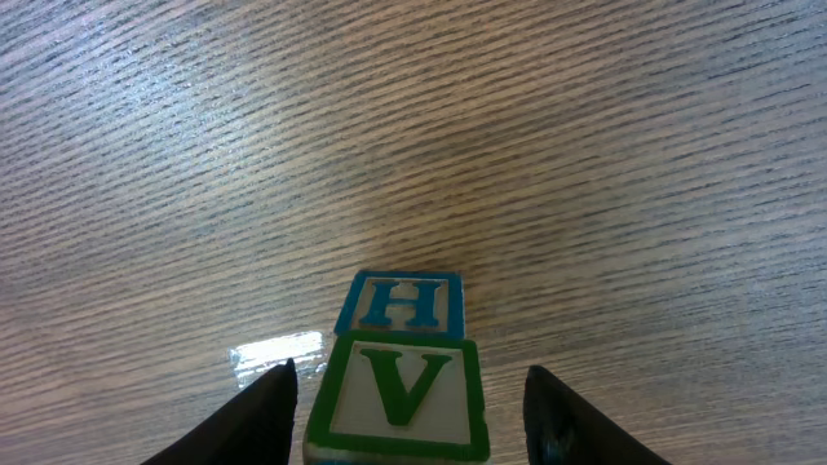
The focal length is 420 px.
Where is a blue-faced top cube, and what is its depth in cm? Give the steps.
Position in the image: (401, 301)
Edge pixels: (345, 302), (462, 306)
Size in the image = sqrt((462 - 345)**2 + (306 - 302)**2) = 117 px
Real size ~ 2.8 cm
Depth = focal length * real size / size in the image = 420 * 2.8 / 117 = 10.1 cm
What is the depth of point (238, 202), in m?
0.114
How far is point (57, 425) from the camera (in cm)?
15.4
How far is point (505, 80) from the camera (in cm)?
9.8
